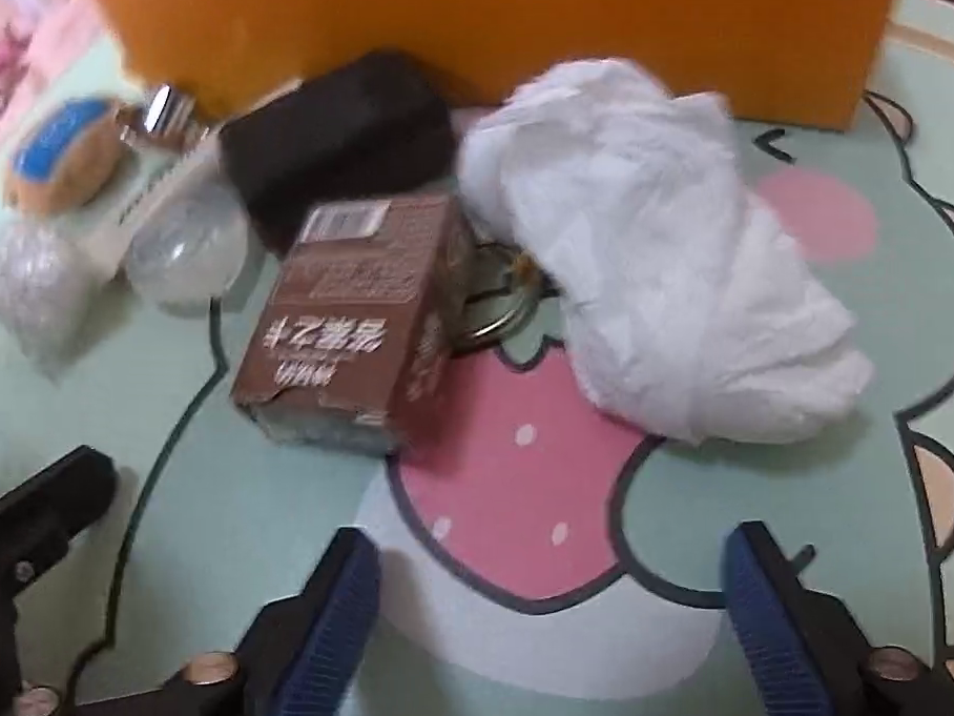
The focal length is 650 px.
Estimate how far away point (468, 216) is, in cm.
14.6
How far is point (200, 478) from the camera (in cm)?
13.5
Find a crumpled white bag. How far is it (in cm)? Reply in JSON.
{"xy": [677, 265], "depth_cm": 11.4}
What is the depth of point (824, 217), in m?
0.17
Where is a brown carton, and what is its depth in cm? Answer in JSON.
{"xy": [361, 318], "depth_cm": 12.4}
